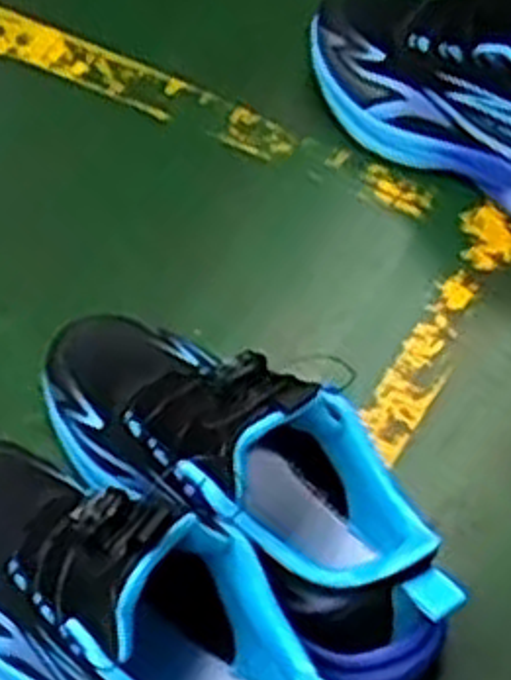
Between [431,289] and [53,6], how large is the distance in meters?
0.36

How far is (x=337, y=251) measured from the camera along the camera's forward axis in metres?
0.74

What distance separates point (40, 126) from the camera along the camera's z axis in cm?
78.9

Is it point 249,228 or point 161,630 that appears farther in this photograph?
point 249,228

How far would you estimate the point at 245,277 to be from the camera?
2.388 ft

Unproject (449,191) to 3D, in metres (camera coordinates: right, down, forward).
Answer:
(0.117, -0.089, 0.759)

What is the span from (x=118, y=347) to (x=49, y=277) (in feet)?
0.37

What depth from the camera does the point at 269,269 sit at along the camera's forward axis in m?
0.73

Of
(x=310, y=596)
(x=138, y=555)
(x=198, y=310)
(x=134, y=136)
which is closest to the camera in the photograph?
(x=138, y=555)

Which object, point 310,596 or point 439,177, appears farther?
point 439,177

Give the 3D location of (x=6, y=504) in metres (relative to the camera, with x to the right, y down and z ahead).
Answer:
(-0.115, 0.076, 0.556)

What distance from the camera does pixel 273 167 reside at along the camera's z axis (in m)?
0.78

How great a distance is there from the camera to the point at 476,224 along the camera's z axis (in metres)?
0.75

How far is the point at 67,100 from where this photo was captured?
2.665 feet

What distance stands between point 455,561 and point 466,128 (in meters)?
0.26

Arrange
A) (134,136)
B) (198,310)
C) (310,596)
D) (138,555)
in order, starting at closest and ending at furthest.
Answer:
(138,555)
(310,596)
(198,310)
(134,136)

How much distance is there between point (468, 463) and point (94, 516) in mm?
251

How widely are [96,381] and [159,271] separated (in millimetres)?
133

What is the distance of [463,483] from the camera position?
633mm

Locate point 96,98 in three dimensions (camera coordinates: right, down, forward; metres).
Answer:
(-0.104, -0.156, 0.814)

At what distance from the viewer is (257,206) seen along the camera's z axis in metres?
0.76

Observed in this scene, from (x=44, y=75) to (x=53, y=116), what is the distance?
40mm
